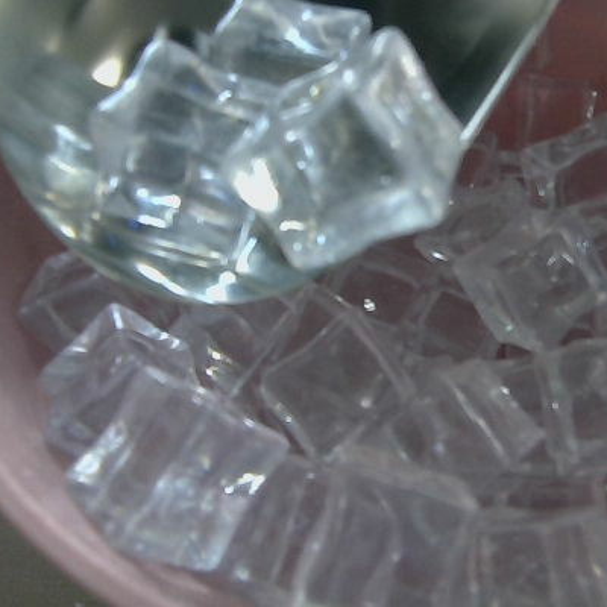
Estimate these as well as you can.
[request] How far should the jaws open to grab the ice at [348, 166]?
[reply] roughly 42 mm
[request] How far from the camera would you say the ice at [348, 166] is?
[reply] roughly 133 mm
